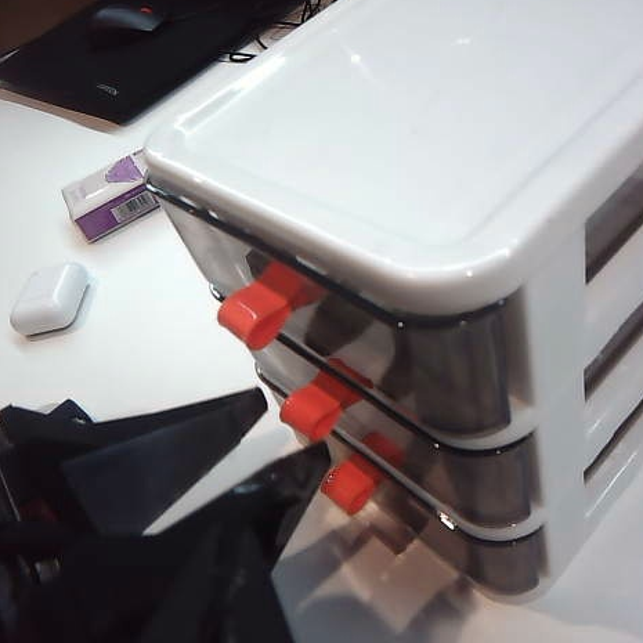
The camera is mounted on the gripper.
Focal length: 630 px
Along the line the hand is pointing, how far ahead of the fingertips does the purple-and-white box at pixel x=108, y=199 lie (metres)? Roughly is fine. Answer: approximately 0.38 metres
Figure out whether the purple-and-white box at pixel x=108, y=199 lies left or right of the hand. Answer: left
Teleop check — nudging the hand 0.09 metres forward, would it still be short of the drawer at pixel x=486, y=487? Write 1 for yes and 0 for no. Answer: 0
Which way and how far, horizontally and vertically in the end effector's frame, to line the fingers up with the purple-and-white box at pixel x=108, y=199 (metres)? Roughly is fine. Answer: left: 0.14 metres; down: 0.09 metres
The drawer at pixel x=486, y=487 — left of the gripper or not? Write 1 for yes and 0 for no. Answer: 0
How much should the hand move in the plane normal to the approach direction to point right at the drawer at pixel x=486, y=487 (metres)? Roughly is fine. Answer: right: 0.06 metres; down: 0.05 metres
